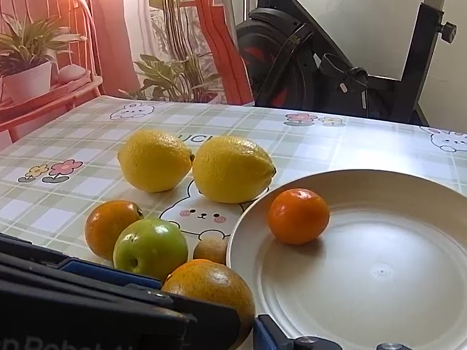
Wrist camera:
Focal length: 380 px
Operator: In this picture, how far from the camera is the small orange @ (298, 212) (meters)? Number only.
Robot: 0.236
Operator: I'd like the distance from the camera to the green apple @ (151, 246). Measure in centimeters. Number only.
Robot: 21.8
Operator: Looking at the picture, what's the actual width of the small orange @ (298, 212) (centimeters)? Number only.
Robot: 3.9
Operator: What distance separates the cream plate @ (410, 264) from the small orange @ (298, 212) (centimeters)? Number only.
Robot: 8.3
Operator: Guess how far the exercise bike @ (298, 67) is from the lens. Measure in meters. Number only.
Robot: 1.089
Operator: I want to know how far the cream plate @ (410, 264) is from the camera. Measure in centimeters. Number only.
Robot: 21.8
